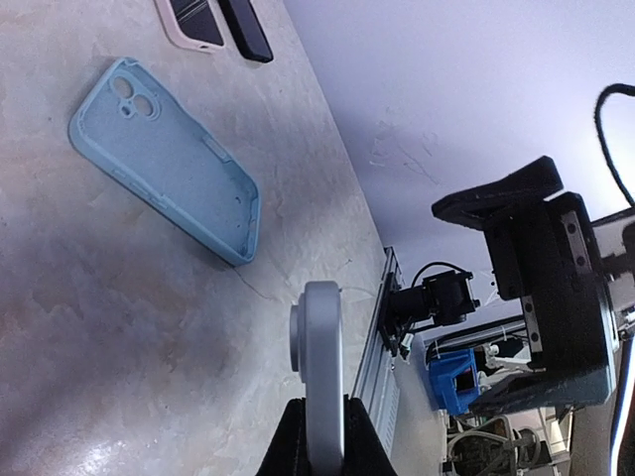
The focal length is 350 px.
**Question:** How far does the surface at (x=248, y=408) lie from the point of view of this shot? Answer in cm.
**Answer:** 20.1

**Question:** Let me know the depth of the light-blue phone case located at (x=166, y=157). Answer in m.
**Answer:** 0.195

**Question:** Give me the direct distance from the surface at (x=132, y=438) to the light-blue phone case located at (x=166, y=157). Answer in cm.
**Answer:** 15.6

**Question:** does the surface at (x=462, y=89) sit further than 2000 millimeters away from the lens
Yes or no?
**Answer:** no

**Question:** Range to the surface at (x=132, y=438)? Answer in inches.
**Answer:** 4.8

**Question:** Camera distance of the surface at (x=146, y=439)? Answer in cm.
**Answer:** 12.8

